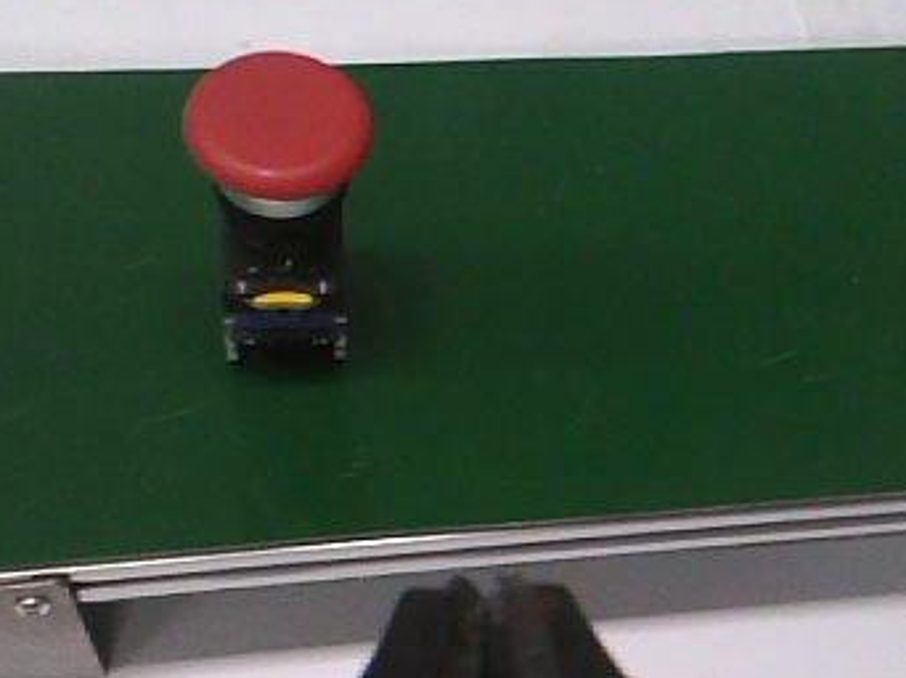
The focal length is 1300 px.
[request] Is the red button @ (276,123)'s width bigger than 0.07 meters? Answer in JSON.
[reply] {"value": false}
